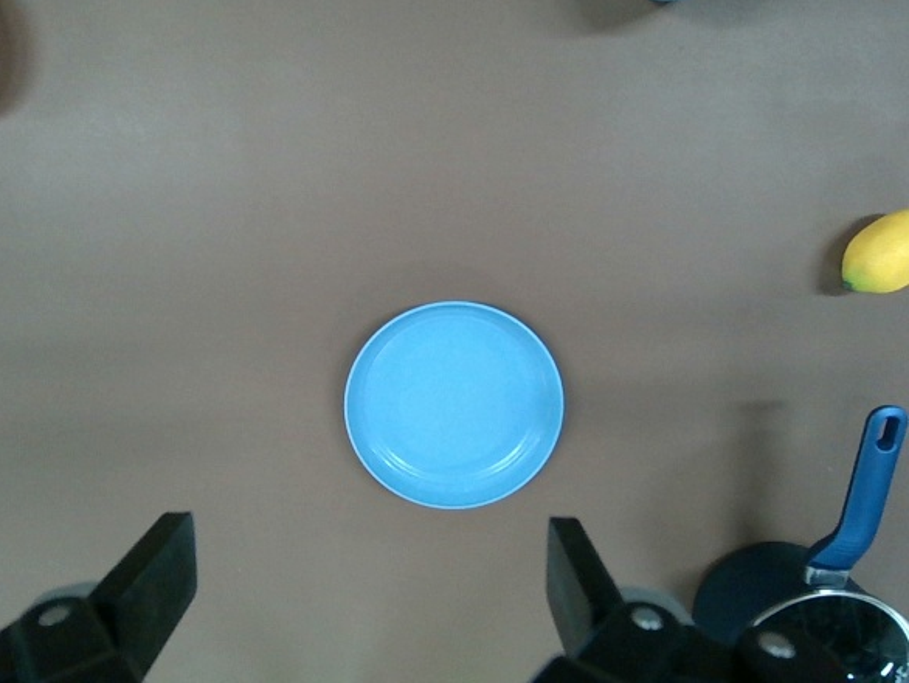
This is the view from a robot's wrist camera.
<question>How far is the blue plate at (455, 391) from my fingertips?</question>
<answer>Roughly 15.7in.</answer>
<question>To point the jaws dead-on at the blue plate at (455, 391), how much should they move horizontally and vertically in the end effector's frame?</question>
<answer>Right 2.0in; down 2.3in.</answer>
